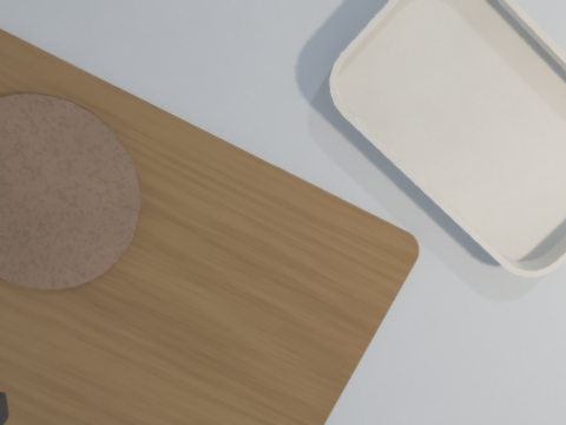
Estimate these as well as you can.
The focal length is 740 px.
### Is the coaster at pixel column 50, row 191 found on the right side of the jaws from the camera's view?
no

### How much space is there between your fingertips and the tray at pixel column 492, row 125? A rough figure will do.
The tray is 26 centimetres away.

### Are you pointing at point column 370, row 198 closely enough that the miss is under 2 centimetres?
no

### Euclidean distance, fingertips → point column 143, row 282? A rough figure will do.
28 centimetres.

